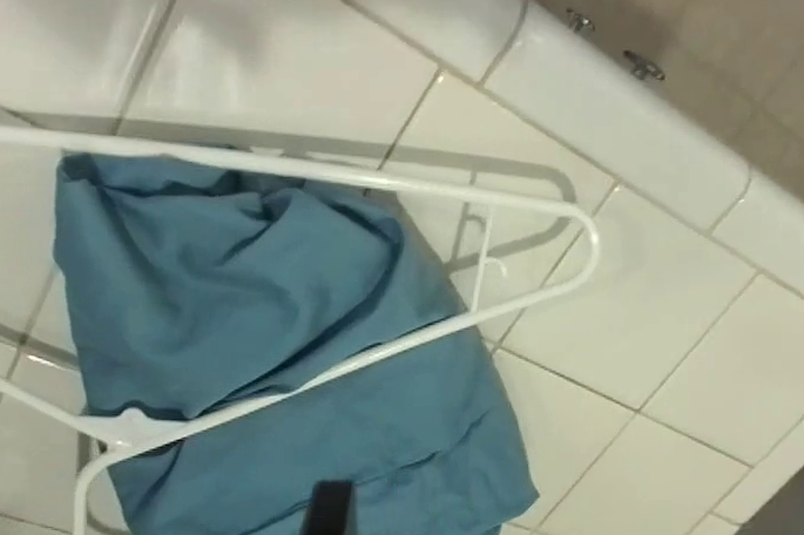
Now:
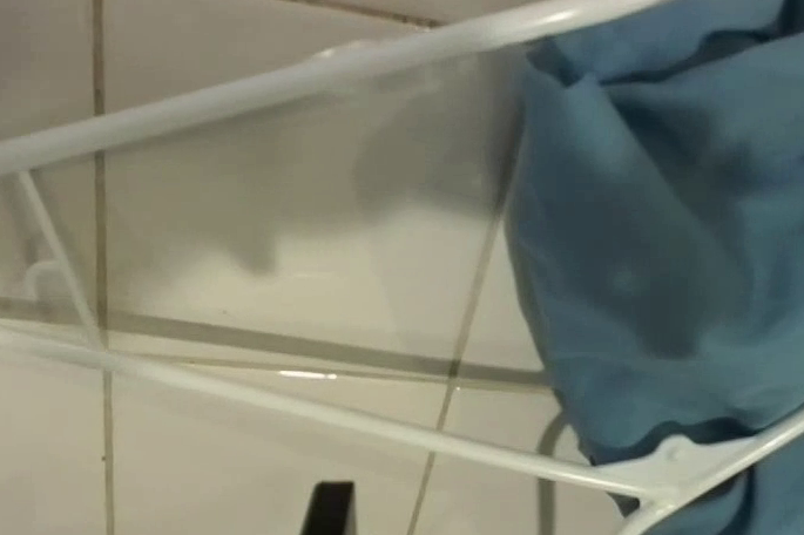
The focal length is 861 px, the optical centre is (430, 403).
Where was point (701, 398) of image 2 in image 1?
[155, 389]
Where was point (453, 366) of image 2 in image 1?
[23, 337]
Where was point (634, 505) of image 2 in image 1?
[108, 450]
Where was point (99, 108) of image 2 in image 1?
out of view
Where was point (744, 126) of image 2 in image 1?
[184, 235]
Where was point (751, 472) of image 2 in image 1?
[181, 443]
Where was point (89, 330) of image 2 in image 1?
out of view
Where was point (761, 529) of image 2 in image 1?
[175, 480]
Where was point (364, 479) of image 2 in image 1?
out of view
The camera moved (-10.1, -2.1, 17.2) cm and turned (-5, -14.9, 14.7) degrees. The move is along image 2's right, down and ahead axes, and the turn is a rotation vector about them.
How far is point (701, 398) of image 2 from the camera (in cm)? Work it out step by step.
Same point in image 1: (155, 389)
Lens distortion: small
With the camera's turn undone = (155, 389) rotated by (5, 14.9, -14.7) degrees = (381, 356)
Shift in x = 381 − 701 = -320 px
Pixels from centre = 381 − 430 = -49 px
Depth = (focal length × move right − pixels from centre × move ahead) ÷ shift = (861 × (-10.1) − (-49) × 17.2) ÷ (-320) = (-8696.1 − (-842.8)) ÷ (-320) = -7853.3 ÷ (-320) = 24.5 cm
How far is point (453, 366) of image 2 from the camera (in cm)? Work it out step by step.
Same point in image 1: (23, 337)
Lens distortion: small
With the camera's turn undone = (23, 337) rotated by (5, 14.9, -14.7) degrees = (256, 340)
Shift in x = 256 − 453 = -197 px
Pixels from centre = 256 − 430 = -174 px
Depth = (focal length × move right − pixels from centre × move ahead) ÷ shift = (861 × (-10.1) − (-174) × 17.2) ÷ (-197) = (-8696.1 − (-2992.8)) ÷ (-197) = -5703.3 ÷ (-197) = 29.0 cm
